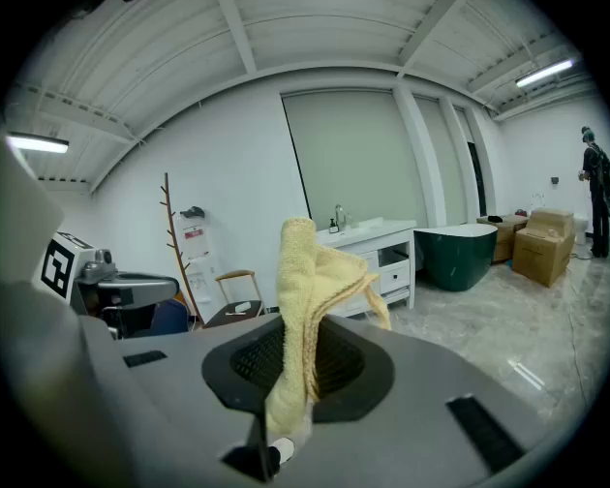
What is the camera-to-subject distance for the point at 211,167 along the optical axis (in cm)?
139.5

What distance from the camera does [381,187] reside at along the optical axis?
5.258 feet

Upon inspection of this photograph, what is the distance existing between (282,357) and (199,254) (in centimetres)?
163.5

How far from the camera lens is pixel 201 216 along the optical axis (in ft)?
4.491

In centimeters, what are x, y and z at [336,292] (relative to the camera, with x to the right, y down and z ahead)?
(2.2, 3.5, 9.9)

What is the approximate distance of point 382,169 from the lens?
1575 millimetres

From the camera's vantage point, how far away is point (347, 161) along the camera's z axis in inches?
61.15

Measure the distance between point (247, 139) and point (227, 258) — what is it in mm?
1351

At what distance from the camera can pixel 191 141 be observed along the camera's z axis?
133.3 centimetres

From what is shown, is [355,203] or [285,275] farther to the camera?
[355,203]

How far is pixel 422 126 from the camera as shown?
1340 mm

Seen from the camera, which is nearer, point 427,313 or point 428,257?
point 427,313

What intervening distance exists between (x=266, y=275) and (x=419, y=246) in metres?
1.676

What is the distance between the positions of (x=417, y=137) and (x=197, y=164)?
284.5cm

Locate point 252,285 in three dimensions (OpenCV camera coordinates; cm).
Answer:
(-58.9, 46.1, 155.1)

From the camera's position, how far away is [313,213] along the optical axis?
1618 mm

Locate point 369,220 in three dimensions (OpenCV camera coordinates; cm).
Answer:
(69.5, -25.5, 149.0)

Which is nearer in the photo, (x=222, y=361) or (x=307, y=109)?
(x=222, y=361)

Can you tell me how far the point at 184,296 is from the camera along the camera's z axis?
4.860ft

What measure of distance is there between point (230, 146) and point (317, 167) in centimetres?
102.7

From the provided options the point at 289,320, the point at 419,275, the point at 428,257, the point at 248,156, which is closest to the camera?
the point at 289,320

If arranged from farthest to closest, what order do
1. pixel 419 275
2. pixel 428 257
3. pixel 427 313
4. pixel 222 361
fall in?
pixel 419 275, pixel 428 257, pixel 427 313, pixel 222 361

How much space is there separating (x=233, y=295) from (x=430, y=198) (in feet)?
9.114
